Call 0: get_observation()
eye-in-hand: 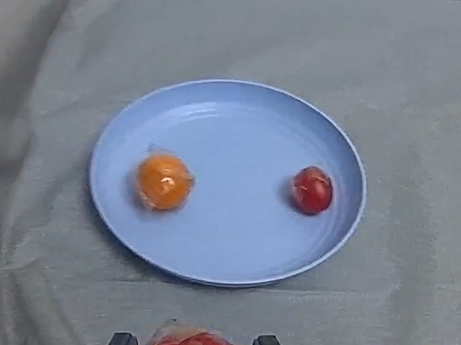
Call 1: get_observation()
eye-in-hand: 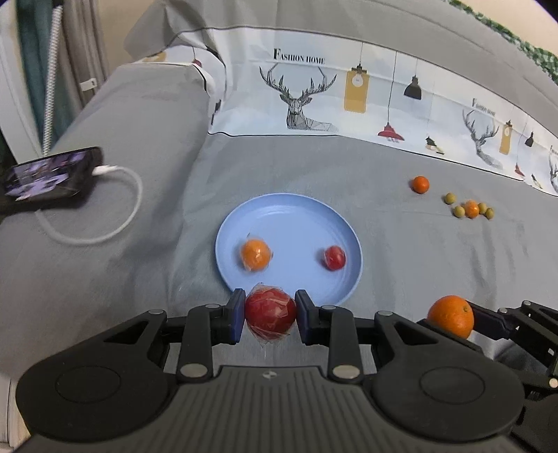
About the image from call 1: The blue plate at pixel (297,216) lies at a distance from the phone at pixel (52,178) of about 33.1 cm.
